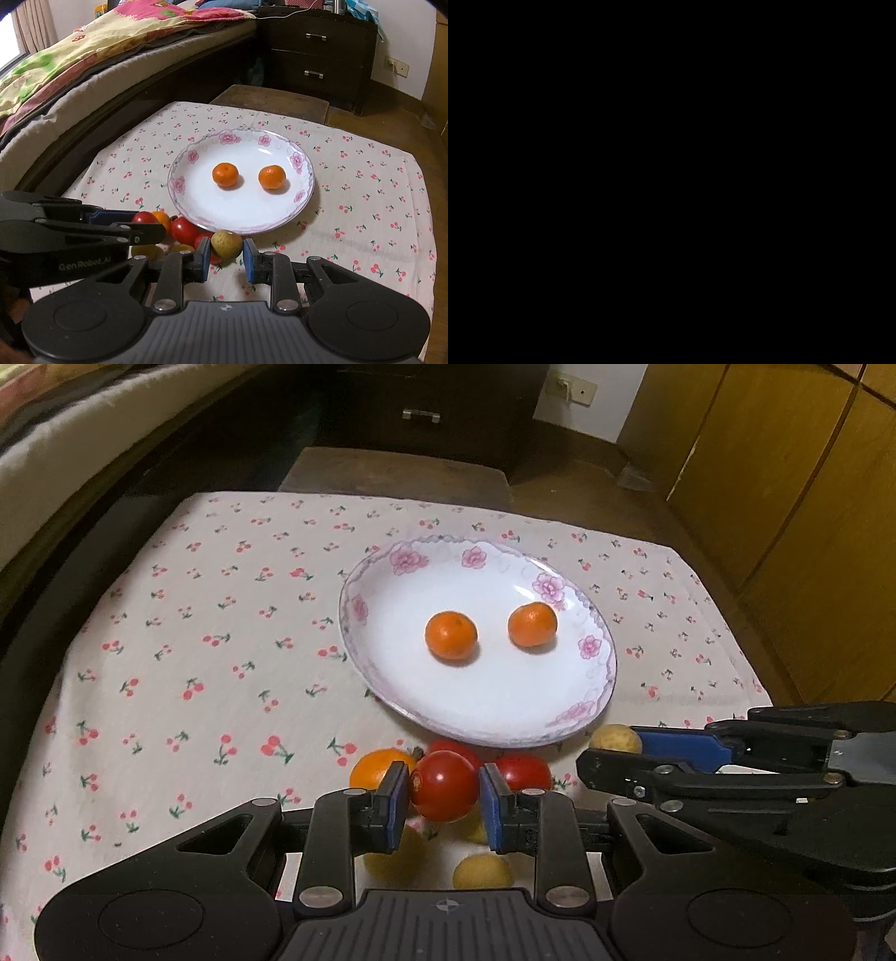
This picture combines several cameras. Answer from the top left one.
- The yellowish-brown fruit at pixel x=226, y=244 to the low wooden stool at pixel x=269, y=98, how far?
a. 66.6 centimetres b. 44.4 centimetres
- b
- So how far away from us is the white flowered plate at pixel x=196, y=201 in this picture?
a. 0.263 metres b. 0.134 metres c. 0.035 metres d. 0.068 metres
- a
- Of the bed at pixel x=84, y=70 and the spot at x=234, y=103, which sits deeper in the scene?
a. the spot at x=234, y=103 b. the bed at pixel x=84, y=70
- a
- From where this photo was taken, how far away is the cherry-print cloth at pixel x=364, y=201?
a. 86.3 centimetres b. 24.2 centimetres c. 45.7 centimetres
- b
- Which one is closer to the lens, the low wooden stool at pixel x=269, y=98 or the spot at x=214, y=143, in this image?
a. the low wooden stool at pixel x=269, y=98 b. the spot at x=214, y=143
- b
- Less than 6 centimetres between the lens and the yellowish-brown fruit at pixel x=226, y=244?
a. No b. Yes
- a
